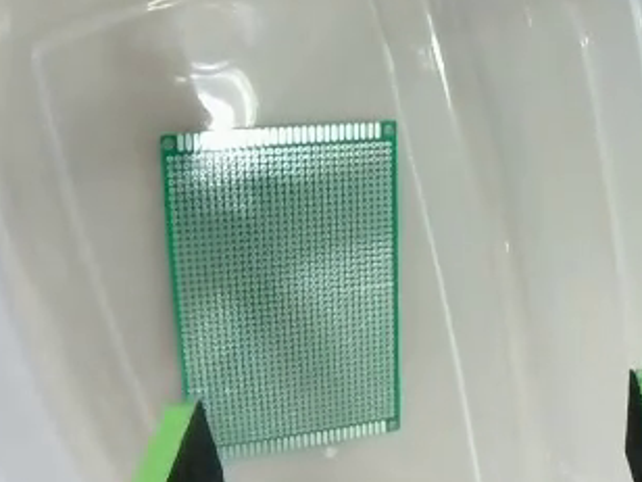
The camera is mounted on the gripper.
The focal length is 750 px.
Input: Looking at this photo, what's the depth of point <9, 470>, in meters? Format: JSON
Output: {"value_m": 0.257}
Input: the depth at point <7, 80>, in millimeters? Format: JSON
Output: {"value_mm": 224}
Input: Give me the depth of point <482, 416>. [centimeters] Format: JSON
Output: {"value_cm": 29.9}
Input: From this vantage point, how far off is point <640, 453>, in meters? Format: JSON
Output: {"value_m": 0.126}
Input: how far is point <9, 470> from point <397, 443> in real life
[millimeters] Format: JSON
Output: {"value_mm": 151}
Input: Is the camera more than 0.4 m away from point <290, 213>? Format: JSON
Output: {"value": false}
